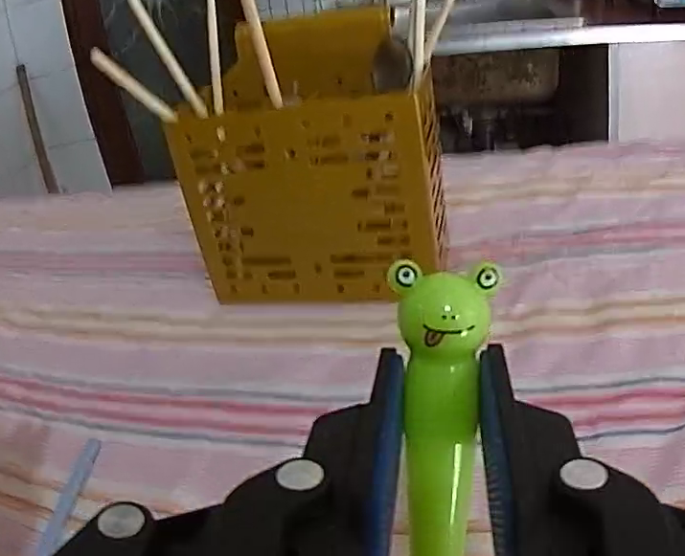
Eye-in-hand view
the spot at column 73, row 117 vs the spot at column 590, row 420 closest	the spot at column 590, row 420
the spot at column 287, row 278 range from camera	37 cm
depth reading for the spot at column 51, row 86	171 cm
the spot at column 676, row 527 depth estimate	7 cm
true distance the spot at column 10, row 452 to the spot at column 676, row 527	34 cm
